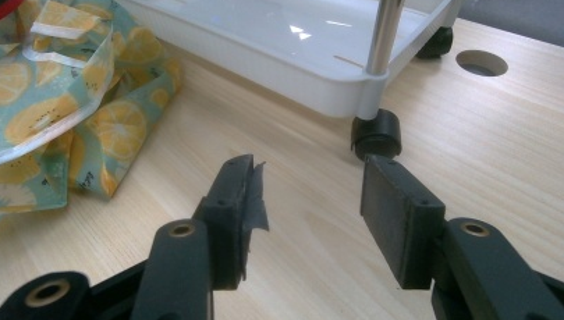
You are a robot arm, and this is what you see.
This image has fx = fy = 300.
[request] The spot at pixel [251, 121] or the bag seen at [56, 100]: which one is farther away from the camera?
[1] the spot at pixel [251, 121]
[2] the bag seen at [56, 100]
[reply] [1] the spot at pixel [251, 121]
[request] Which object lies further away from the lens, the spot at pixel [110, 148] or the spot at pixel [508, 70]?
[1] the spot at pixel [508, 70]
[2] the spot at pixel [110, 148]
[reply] [1] the spot at pixel [508, 70]
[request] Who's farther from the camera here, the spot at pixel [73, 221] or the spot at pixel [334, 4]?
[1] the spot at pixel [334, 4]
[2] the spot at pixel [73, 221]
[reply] [1] the spot at pixel [334, 4]
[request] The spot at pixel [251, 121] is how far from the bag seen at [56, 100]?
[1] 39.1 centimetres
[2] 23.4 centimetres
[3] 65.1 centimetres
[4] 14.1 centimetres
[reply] [4] 14.1 centimetres
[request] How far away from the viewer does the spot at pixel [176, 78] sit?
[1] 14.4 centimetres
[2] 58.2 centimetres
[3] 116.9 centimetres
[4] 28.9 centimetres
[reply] [4] 28.9 centimetres
